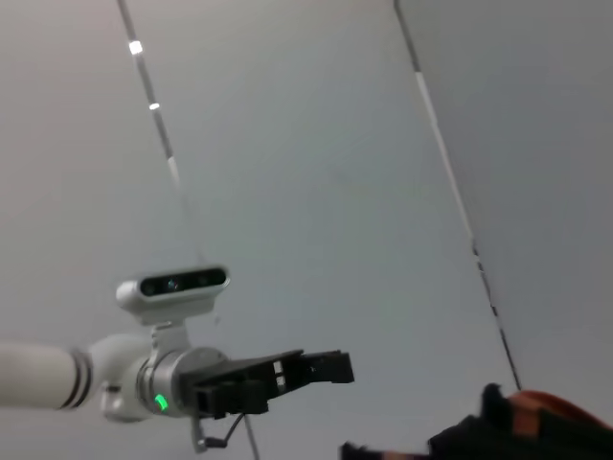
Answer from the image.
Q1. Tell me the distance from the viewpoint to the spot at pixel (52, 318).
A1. About 77.2 cm

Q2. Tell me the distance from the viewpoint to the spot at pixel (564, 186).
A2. About 69.8 cm

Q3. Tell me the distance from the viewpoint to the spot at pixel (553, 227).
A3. About 73.6 cm

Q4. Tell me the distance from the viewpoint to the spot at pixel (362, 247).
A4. About 87.5 cm

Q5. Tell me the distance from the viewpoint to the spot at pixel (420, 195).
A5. About 90.0 cm

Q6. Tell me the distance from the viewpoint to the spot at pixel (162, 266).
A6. About 80.7 cm

